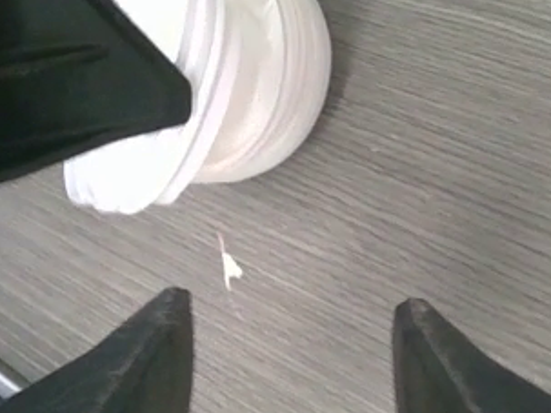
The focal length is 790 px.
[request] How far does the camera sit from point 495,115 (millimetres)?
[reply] 273
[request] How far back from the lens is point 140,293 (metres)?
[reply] 0.350
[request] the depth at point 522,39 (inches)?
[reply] 10.6
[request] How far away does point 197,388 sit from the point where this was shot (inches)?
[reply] 13.1
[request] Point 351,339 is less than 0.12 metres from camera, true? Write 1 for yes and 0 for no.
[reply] 0
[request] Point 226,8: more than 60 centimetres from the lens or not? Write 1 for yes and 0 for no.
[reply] 0
